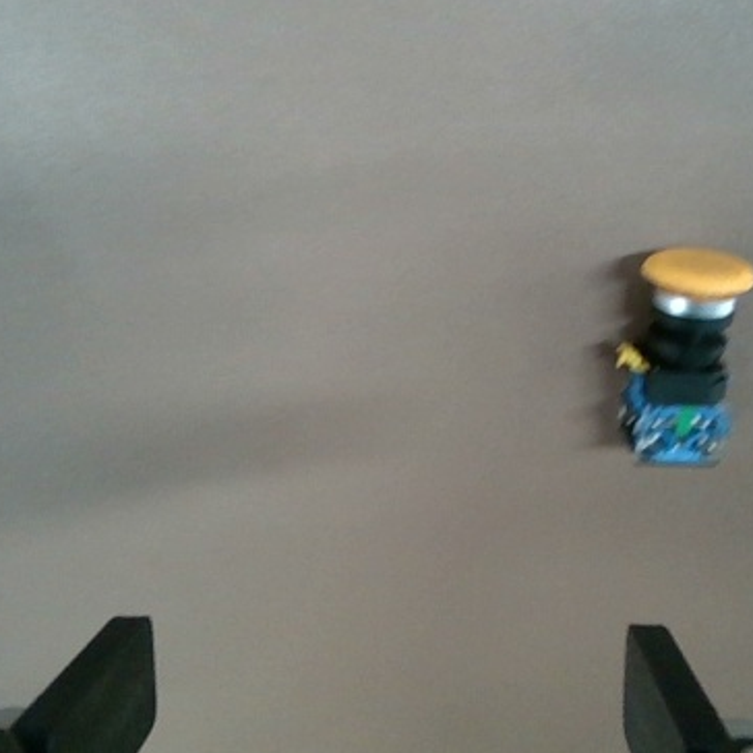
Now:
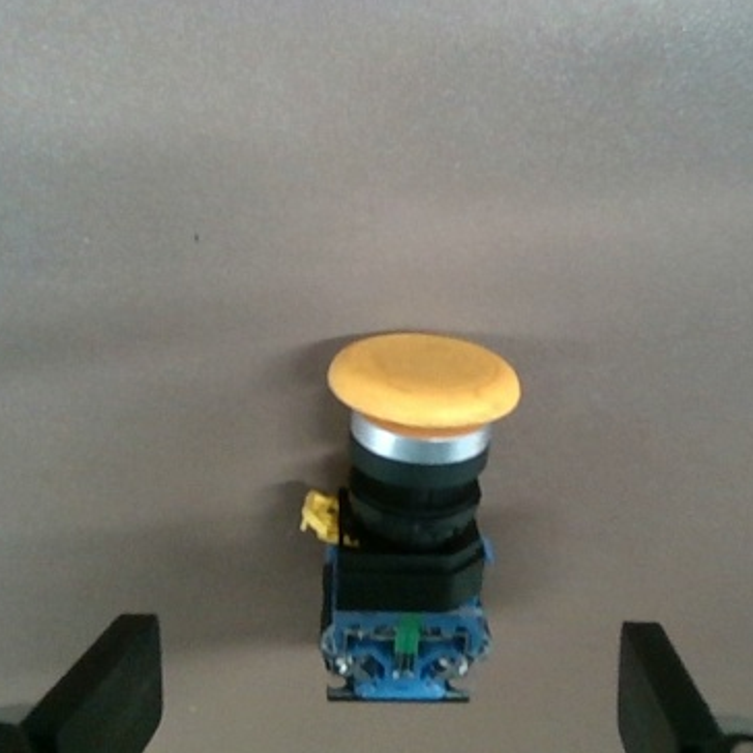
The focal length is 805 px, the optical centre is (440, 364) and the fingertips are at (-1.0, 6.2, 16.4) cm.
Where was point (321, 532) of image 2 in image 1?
[633, 365]
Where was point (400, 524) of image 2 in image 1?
[681, 354]
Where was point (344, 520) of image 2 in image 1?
[647, 355]
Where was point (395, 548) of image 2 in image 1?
[678, 369]
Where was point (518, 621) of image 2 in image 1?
[746, 421]
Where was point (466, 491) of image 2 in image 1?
[719, 337]
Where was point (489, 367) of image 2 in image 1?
[737, 265]
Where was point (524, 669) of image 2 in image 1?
[749, 450]
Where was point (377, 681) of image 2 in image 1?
[664, 452]
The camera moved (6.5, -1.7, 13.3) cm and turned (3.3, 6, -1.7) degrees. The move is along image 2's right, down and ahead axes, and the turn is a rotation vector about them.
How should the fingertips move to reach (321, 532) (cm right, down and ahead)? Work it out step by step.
Same point in image 1: (633, 365)
Lens distortion: small
Corrected for the turn = (633, 365) rotated by (-3.3, -6, 1.7) degrees = (545, 415)
Shift in x = 545 − 321 = 224 px
Pixels from centre = 545 − 440 = 105 px
Depth = (focal length × move right − pixels from centre × move ahead) ÷ shift = (805 × 6.5 − 105 × 13.3) ÷ 224 = (5232.5 − 1396.5) ÷ 224 = 3836 ÷ 224 = 17.1 cm
Right of the camera = (x − centre x) × depth ÷ focal length = (321 − 440) × 17.1 ÷ 805 = -2.5 cm
Down from the camera = (y − centre y) × depth ÷ focal length = (532 − 364) × 17.1 ÷ 805 = 3.6 cm
From the fingertips = (right, down, depth) − fingertips = (-2.5, 3.6, 17.1) − (-1.0, 6.2, 16.4) = (-1.5, -2.6, 0.7) cm
Between the fingers? no
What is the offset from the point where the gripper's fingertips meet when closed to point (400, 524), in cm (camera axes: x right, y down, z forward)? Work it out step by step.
Same point in image 1: (681, 354)
Lens distortion: small
Corrected for the turn = (681, 354) rotated by (-3.3, -6, 1.7) degrees = (591, 406)
Shift in x = 591 − 400 = 191 px
Pixels from centre = 591 − 440 = 151 px
Depth = (focal length × move right − pixels from centre × move ahead) ÷ shift = (805 × 6.5 − 151 × 13.3) ÷ 191 = (5232.5 − 2008.3) ÷ 191 = 3224.2 ÷ 191 = 16.9 cm
Right of the camera = (x − centre x) × depth ÷ focal length = (400 − 440) × 16.9 ÷ 805 = -0.8 cm
Down from the camera = (y − centre y) × depth ÷ focal length = (524 − 364) × 16.9 ÷ 805 = 3.4 cm
From the fingertips = (right, down, depth) − fingertips = (-0.8, 3.4, 16.9) − (-1.0, 6.2, 16.4) = (0.2, -2.8, 0.5) cm
Between the fingers? no
